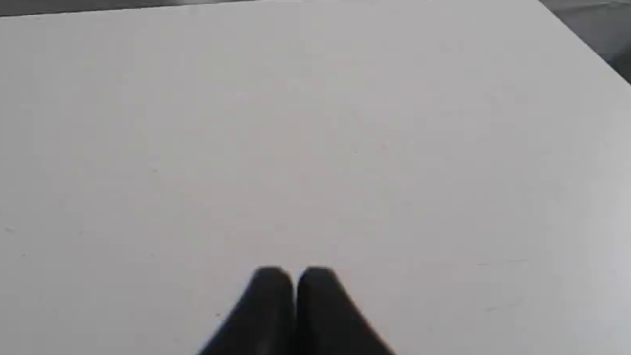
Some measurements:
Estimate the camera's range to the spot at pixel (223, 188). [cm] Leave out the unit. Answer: 44.3
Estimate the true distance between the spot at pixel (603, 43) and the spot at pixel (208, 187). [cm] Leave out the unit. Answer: 119.9
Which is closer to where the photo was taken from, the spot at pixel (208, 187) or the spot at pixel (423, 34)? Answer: spot at pixel (208, 187)
